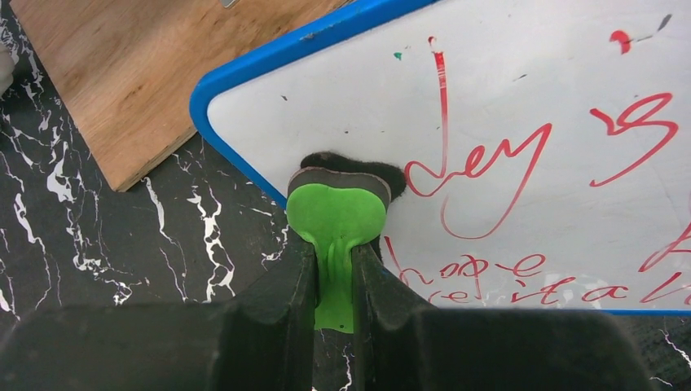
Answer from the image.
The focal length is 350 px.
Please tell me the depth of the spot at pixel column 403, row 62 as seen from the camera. That's 10cm.
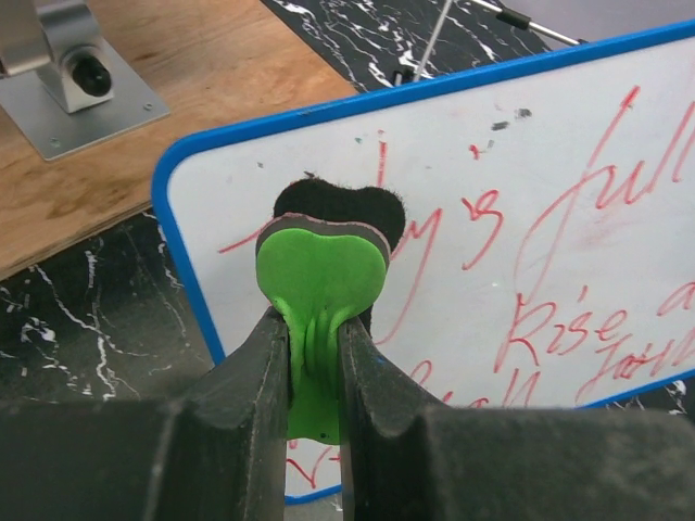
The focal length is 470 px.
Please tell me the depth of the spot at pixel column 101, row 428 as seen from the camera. That's 3cm.
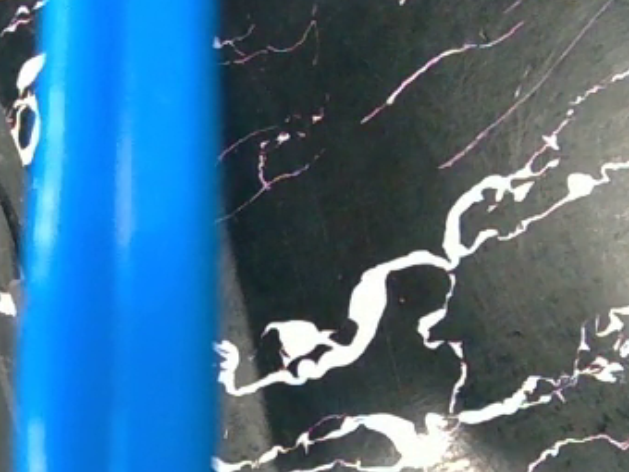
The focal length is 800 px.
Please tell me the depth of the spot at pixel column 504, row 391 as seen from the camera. That's 26cm.
